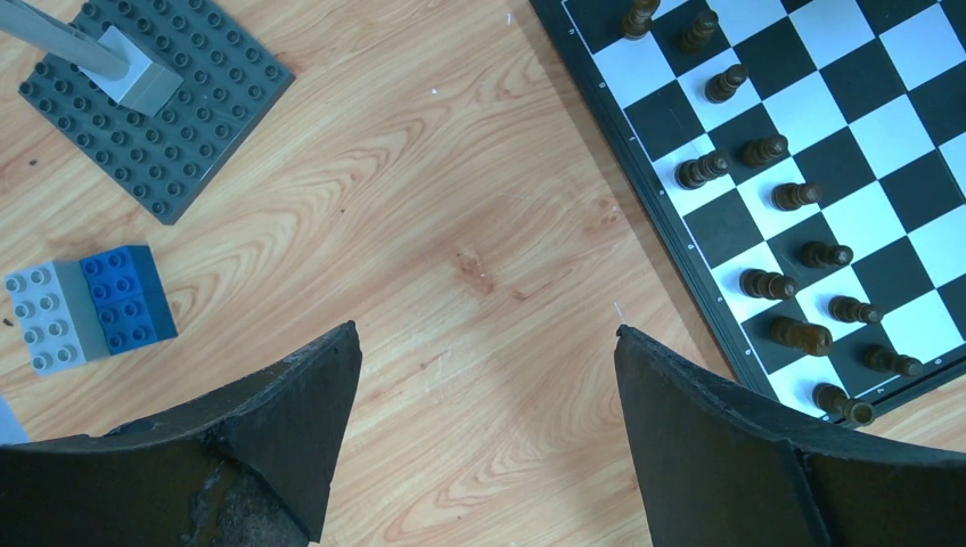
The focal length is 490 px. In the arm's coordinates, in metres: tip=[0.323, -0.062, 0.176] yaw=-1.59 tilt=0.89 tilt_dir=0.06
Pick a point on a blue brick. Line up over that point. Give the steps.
Blue brick: at (122, 276)
Where the gripper would land: (510, 303)
Offset right in the image ≈ -0.242 m
Offset up in the image ≈ 0.014 m
Image right, in the arm's axes = (cos(yaw), sin(yaw)) = (cos(-1.59), sin(-1.59)) = (-0.019, -1.000)
Image up, in the arm's axes = (-sin(yaw), cos(yaw)) = (1.000, -0.019)
Move = offset right × image right + offset up × image up = -0.242 × (-0.019, -1.000) + 0.014 × (1.000, -0.019) = (0.019, 0.242) m
Target = tip + move = (0.323, -0.062) + (0.019, 0.242) = (0.342, 0.180) m
Distance to move = √(0.019² + 0.242²) = 0.243 m
Lined up before moving (within 0.02 m)? 0.243 ≥ 0.02, so no
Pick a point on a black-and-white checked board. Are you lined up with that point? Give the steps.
Black-and-white checked board: at (853, 63)
Where the gripper would land: (510, 303)
Offset right in the image ≈ 0.193 m
Offset up in the image ≈ 0.141 m
Image right, in the arm's axes = (cos(yaw), sin(yaw)) = (cos(-1.59), sin(-1.59)) = (-0.019, -1.000)
Image up, in the arm's axes = (-sin(yaw), cos(yaw)) = (1.000, -0.019)
Move = offset right × image right + offset up × image up = 0.193 × (-0.019, -1.000) + 0.141 × (1.000, -0.019) = (0.137, -0.196) m
Target = tip + move = (0.323, -0.062) + (0.137, -0.196) = (0.460, -0.258) m
Distance to move = √(0.137² + (-0.196)²) = 0.239 m
Lined up (within 0.02 m)? 0.239 ≥ 0.02, so no
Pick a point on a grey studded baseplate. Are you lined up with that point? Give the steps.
Grey studded baseplate: at (162, 153)
Where the gripper would land: (510, 303)
Offset right in the image ≈ -0.223 m
Offset up in the image ≈ 0.093 m
Image right, in the arm's axes = (cos(yaw), sin(yaw)) = (cos(-1.59), sin(-1.59)) = (-0.019, -1.000)
Image up, in the arm's axes = (-sin(yaw), cos(yaw)) = (1.000, -0.019)
Move = offset right × image right + offset up × image up = -0.223 × (-0.019, -1.000) + 0.093 × (1.000, -0.019) = (0.097, 0.221) m
Target = tip + move = (0.323, -0.062) + (0.097, 0.221) = (0.420, 0.159) m
Distance to move = √(0.097² + 0.221²) = 0.241 m
Lined up (within 0.02 m)? 0.241 ≥ 0.02, so no
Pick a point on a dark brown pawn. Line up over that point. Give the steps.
Dark brown pawn: at (829, 398)
Where the gripper would land: (510, 303)
Offset right in the image ≈ 0.183 m
Offset up in the image ≈ -0.049 m
Image right, in the arm's axes = (cos(yaw), sin(yaw)) = (cos(-1.59), sin(-1.59)) = (-0.019, -1.000)
Image up, in the arm's axes = (-sin(yaw), cos(yaw)) = (1.000, -0.019)
Move = offset right × image right + offset up × image up = 0.183 × (-0.019, -1.000) + (-0.049) × (1.000, -0.019) = (-0.052, -0.182) m
Target = tip + move = (0.323, -0.062) + (-0.052, -0.182) = (0.271, -0.244) m
Distance to move = √((-0.052)² + (-0.182)²) = 0.189 m
Lined up before moving (within 0.02 m)? 0.189 ≥ 0.02, so no
